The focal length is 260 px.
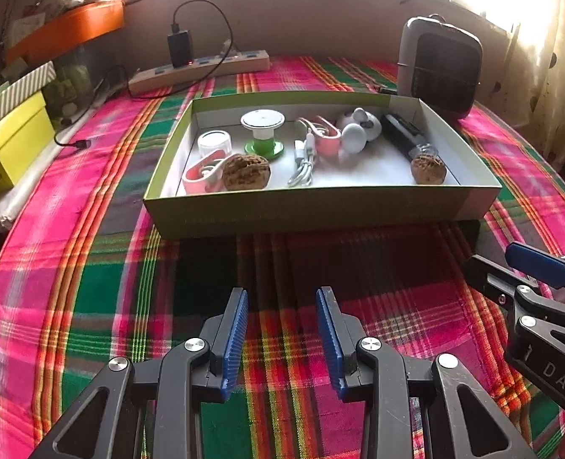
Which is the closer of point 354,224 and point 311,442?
point 311,442

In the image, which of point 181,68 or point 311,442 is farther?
point 181,68

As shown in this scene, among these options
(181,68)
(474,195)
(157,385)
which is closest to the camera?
(157,385)

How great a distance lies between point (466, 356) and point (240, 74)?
45.6 cm

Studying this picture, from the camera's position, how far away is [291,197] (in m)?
0.132

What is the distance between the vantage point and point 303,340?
117mm

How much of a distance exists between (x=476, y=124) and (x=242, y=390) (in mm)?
436

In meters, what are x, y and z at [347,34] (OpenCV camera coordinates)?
(0.147, -0.437, 0.451)

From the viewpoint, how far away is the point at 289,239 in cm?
15.5

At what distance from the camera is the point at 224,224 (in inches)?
5.58

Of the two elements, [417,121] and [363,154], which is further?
[417,121]

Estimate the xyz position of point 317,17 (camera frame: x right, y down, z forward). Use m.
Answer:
(0.076, -0.460, 0.421)

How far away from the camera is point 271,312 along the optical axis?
12.7cm

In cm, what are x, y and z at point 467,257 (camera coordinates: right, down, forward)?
(12.6, 1.9, 14.4)

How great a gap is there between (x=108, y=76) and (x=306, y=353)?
0.626m

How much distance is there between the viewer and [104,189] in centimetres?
19.1

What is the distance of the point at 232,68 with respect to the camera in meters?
0.370

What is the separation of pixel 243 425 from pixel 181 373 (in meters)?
0.053

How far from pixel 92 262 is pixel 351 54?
0.620 m

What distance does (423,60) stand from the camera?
231 mm

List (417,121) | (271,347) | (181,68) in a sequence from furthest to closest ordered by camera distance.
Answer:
(181,68), (417,121), (271,347)

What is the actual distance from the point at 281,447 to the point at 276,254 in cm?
10.3

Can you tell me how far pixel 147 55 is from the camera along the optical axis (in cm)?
43.9
